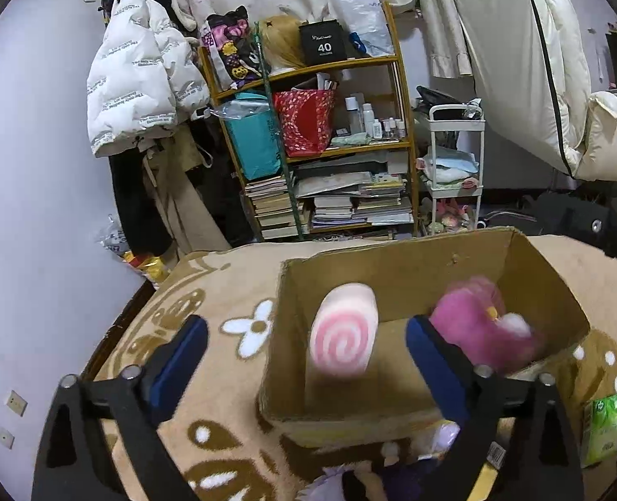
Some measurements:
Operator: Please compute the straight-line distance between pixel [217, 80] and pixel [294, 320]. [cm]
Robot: 93.4 centimeters
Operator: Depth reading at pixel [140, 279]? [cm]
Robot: 105.6 centimeters
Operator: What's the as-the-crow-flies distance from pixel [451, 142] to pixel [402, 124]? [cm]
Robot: 23.6 centimeters
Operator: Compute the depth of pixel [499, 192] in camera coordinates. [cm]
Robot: 108.3 centimeters
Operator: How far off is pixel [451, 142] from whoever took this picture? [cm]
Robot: 86.3 centimeters
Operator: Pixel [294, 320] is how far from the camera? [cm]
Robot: 22.8 centimeters
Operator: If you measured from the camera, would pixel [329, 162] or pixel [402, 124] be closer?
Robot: pixel [402, 124]
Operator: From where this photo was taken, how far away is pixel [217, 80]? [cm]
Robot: 76.1 centimeters
